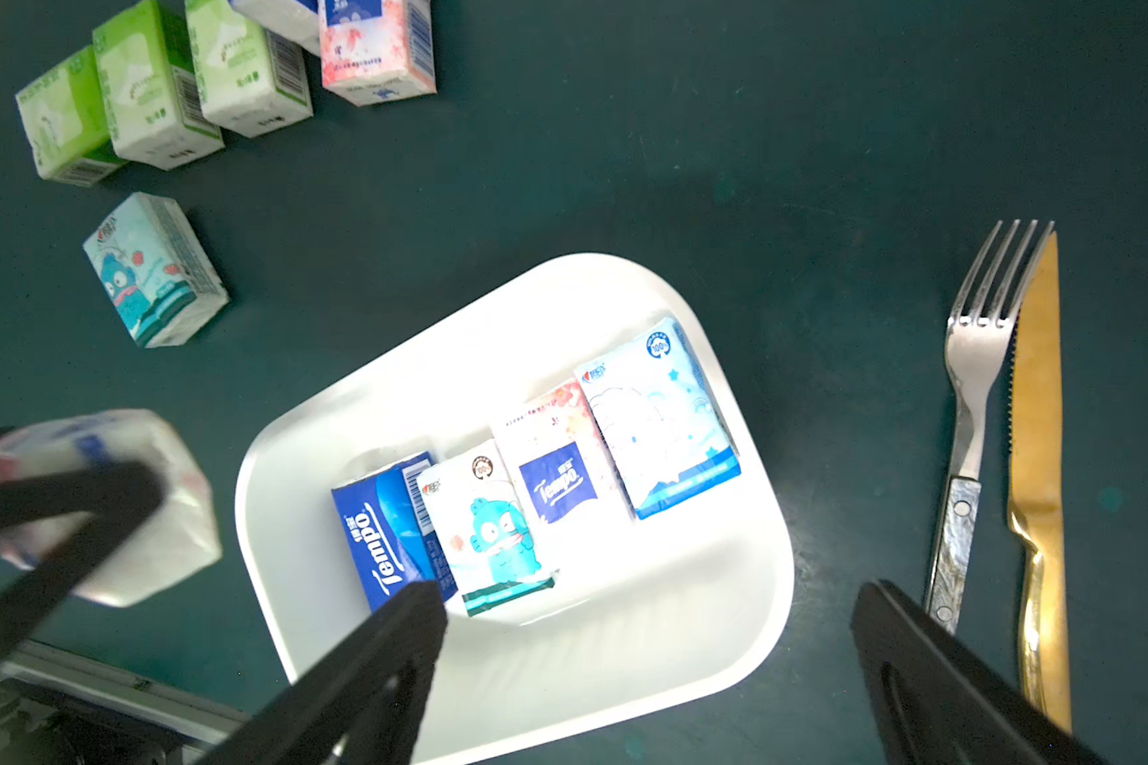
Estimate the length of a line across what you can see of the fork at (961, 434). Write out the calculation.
Physical span ≈ 13.9 cm
Endpoints: (933, 550), (1013, 221)
Span in pixels = √((1013 - 933)² + (550 - 221)²) = 339 px
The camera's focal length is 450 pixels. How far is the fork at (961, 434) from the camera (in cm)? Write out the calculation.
Distance = focal length × physical span / span in pixels = 450 × 13.9 / 339 = 18.5 cm
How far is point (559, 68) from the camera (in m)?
0.240
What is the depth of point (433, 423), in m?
0.250
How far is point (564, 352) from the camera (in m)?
0.222
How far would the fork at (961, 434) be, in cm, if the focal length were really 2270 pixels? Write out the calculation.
Distance = focal length × physical span / span in pixels = 2270 × 13.9 / 339 = 93.1 cm
